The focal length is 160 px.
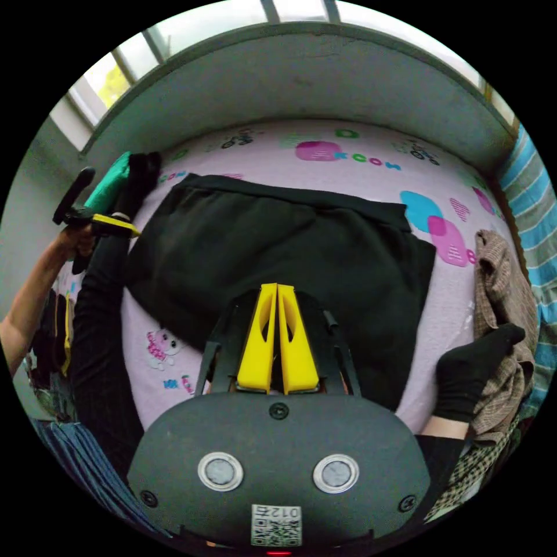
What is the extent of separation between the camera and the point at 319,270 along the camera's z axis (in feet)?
0.71

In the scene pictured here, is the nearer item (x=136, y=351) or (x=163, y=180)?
(x=136, y=351)

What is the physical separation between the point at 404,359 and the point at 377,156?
50.4 cm

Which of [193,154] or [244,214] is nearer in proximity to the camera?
[244,214]

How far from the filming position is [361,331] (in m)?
0.19

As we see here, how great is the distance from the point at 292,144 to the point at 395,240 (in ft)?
1.36

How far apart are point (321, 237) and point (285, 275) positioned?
3.17 inches

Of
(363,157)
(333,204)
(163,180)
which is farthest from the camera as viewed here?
(163,180)

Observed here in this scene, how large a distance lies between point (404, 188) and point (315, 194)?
0.26 metres

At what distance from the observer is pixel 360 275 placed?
0.682ft

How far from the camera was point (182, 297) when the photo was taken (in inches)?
9.27

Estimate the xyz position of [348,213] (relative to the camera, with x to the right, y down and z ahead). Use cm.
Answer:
(11.4, -11.1, 22.9)

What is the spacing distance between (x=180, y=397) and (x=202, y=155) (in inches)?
28.99

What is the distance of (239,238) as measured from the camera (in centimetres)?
23.8

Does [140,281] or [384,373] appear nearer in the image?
[384,373]

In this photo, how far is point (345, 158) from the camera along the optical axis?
13.10 inches

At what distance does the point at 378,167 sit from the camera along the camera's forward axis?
1.022ft

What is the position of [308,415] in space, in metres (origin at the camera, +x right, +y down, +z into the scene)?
(0.010, 0.042, 0.042)

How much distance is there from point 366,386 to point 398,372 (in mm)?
52

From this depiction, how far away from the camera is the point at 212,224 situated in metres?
0.26

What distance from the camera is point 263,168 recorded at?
1.188 feet

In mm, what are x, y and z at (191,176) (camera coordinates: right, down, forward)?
(-218, -273, 327)

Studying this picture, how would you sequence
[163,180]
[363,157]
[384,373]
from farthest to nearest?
[163,180] > [363,157] > [384,373]
